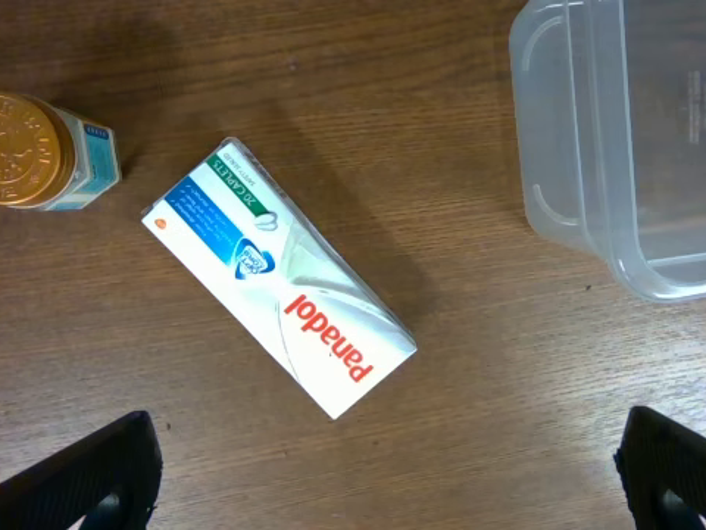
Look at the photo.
Query: I'm trying to figure out if point (183, 195) or point (642, 193) is closer to the camera. Which?
Result: point (183, 195)
Query: Where along the depth axis is point (174, 22), counting from the camera? Measure in metres. Digits only.
Result: 0.220
Query: Are the camera and point (503, 187) separated by more than 0.13 m? (Y/N)
Result: Y
Query: Tell me the distance between point (503, 187) and point (583, 327). Measure in metres. Digits only.
Result: 0.086
Query: What's the depth to point (583, 327)? Measure in metres. Digits only.
Result: 0.242
Query: How far back from the lens is point (347, 34)? Measure in metres. Digits only.
Result: 0.221
Query: Not the pixel distance, the real one: how far is point (642, 193) from point (174, 22)? Measure in metres. Digits only.
Result: 0.239
